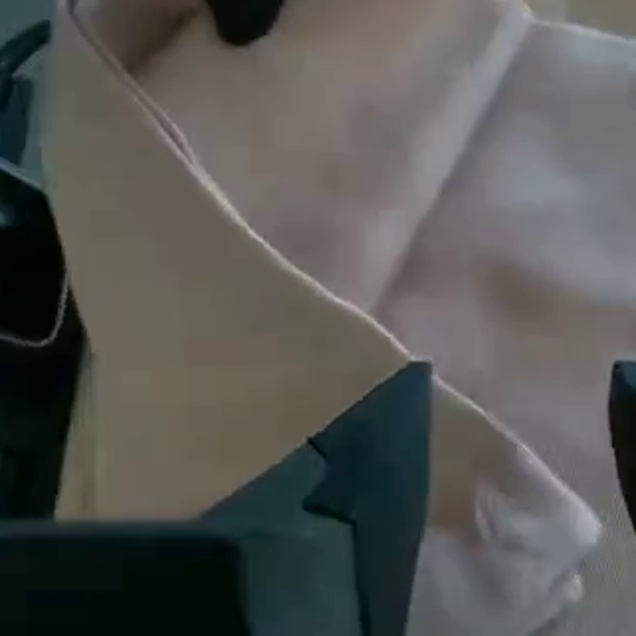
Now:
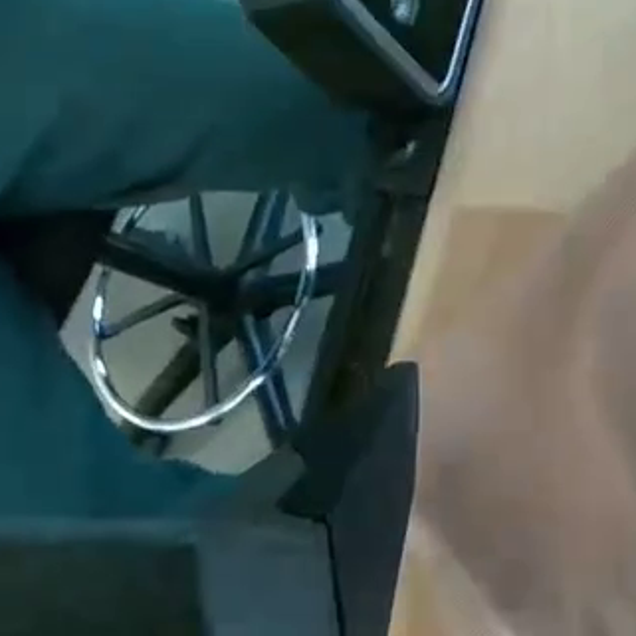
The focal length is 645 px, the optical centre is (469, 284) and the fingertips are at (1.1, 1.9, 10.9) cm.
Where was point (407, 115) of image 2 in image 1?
[33, 367]
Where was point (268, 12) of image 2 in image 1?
out of view
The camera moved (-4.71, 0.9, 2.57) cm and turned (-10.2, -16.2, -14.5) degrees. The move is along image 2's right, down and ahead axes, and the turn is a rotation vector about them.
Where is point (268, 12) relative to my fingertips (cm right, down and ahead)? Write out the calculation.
Same point in image 1: out of view, so can't triangulate
Estimated depth ≈ 12.7 cm
Right of the camera = (x - centre x) × depth / focal length = (268 - 469) × 12.7 / 645 = -4.0 cm
Down from the camera = (y - centre y) × depth / focal length = (12 - 284) × 12.7 / 645 = -5.4 cm
From the fingertips = (right, down, depth) - fingertips = (-4.0, -5.4, 12.7) - (1.1, 1.9, 10.9) = (-5.1, -7.3, 1.8) cm
Between the fingers? no
